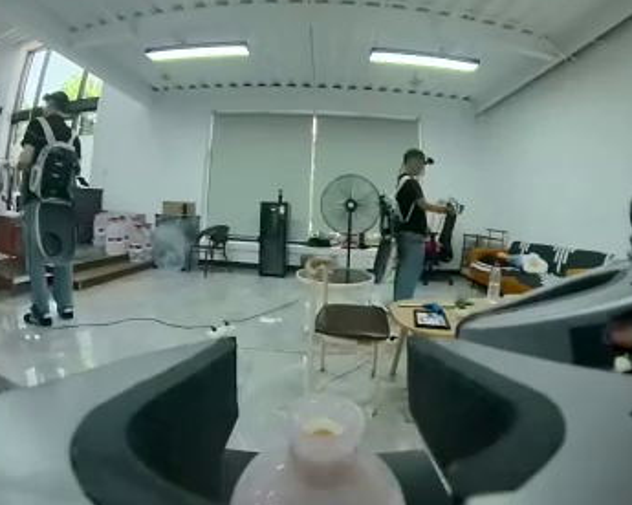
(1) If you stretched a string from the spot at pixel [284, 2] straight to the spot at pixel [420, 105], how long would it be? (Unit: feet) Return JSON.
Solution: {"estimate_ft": 10.3}
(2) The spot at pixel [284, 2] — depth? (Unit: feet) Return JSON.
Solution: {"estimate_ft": 6.9}
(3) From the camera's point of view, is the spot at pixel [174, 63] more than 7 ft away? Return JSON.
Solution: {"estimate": true}
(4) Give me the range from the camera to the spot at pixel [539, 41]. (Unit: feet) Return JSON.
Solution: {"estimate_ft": 6.7}
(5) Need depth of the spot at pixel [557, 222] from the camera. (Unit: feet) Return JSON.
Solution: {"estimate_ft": 9.3}
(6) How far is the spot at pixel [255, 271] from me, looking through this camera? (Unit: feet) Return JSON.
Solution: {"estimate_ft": 15.3}
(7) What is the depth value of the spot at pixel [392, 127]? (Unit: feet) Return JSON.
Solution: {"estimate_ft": 14.9}
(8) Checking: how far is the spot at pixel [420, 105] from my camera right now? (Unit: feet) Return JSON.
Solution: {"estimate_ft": 14.1}
